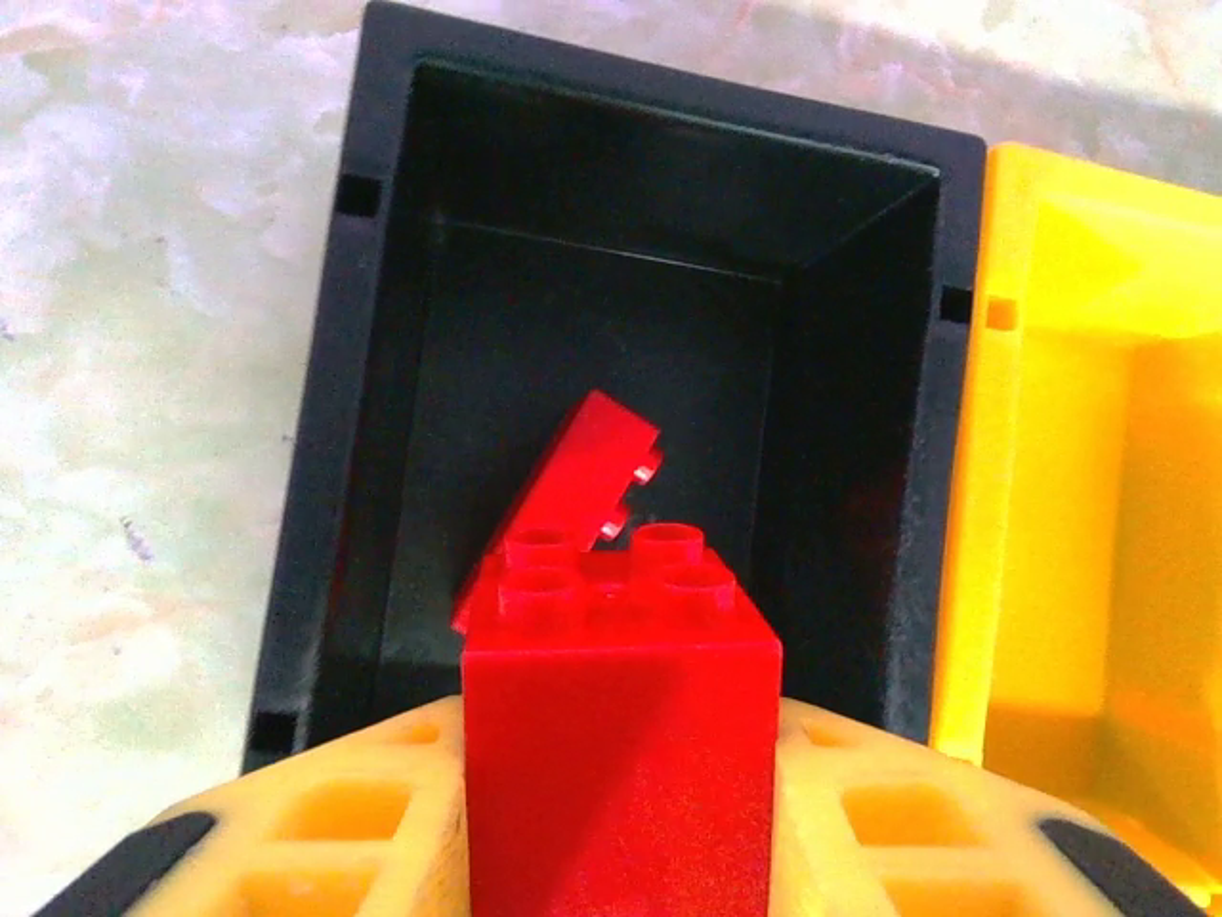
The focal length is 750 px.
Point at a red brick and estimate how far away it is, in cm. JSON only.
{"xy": [621, 767], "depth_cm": 7.0}
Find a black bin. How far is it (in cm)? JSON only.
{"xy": [327, 480], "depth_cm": 12.4}
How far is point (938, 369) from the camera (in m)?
0.14
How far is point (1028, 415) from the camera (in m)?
0.23
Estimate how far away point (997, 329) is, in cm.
14.5
